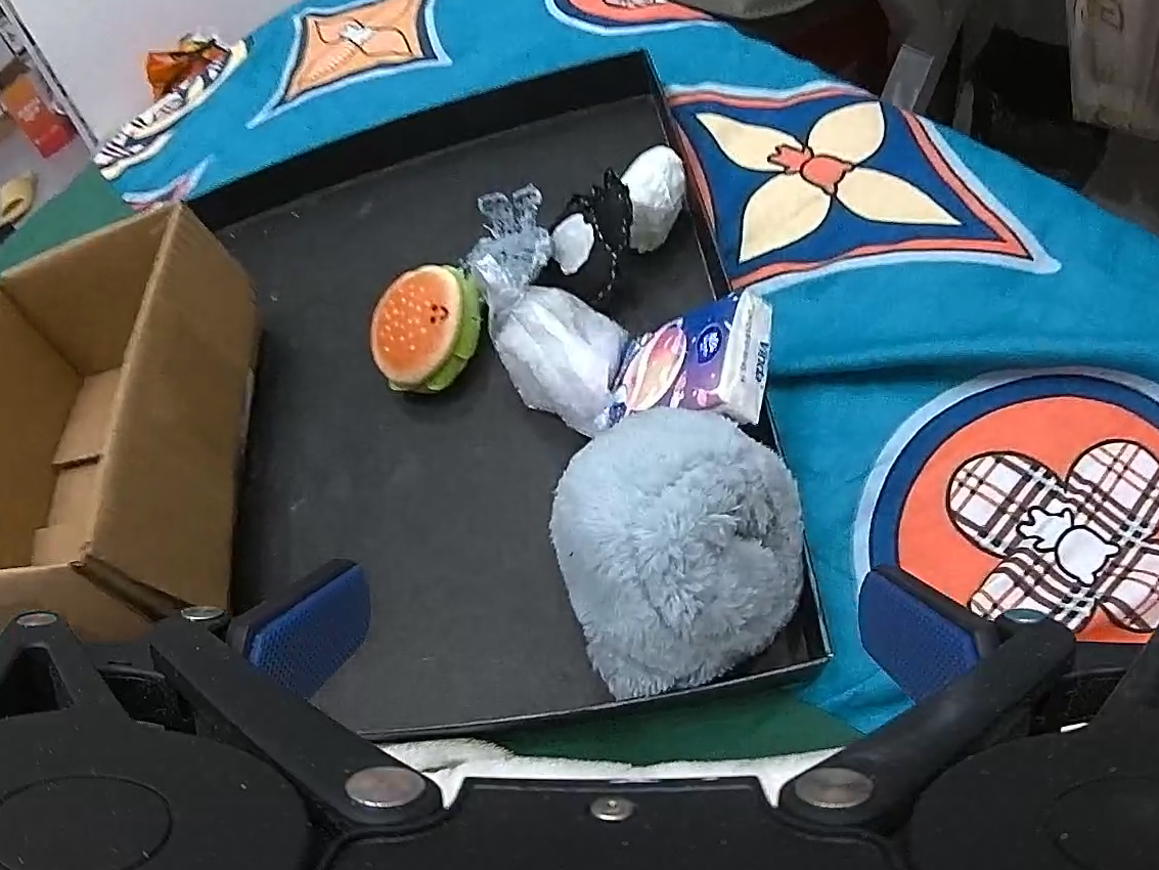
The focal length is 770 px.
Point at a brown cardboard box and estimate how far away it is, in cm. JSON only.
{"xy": [76, 482], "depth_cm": 36.2}
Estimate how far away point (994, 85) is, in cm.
71.1
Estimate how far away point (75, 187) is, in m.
0.61
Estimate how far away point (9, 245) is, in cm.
59.2
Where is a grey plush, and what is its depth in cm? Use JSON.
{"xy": [672, 519], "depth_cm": 21.8}
